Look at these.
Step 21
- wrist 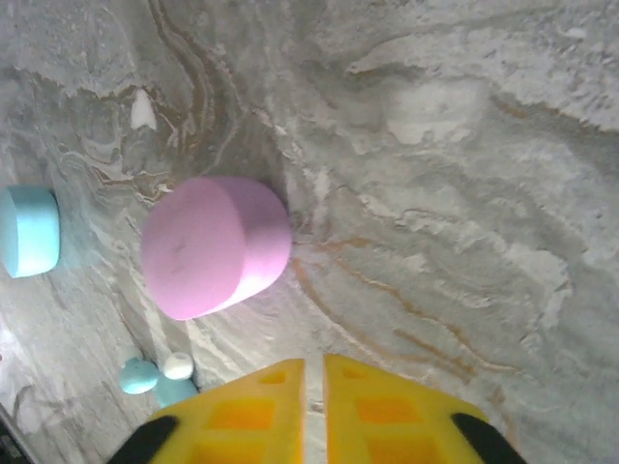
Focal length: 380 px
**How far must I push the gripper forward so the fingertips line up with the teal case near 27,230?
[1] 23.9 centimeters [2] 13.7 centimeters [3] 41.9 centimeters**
2

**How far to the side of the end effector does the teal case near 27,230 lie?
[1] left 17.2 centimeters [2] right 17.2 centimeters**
1

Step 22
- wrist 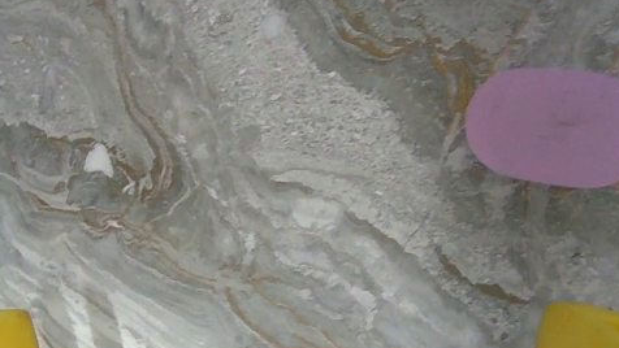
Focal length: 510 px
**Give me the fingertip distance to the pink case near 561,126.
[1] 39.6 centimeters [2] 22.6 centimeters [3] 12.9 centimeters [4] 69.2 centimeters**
3

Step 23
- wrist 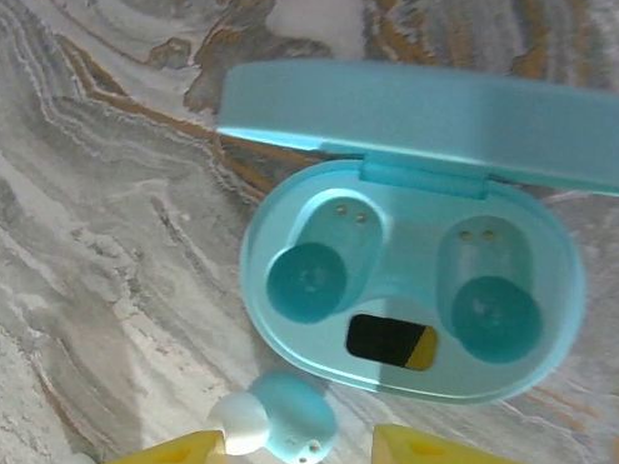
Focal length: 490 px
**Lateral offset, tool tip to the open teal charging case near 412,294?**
Right 1.9 centimeters

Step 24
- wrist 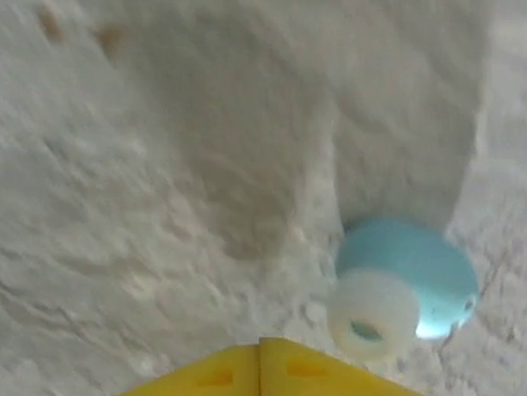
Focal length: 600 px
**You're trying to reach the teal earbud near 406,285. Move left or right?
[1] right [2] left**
1

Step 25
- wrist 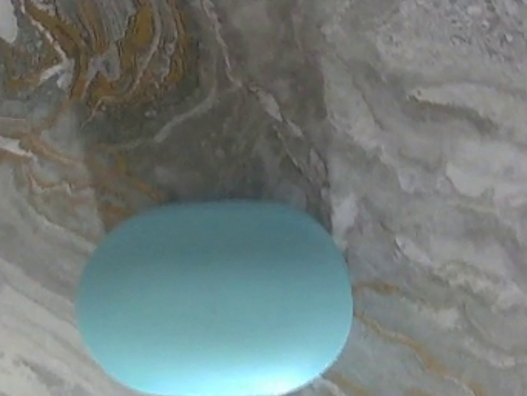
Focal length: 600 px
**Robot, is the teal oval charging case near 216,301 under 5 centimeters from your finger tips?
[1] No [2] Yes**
2

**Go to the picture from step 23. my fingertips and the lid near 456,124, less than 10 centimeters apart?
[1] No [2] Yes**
2

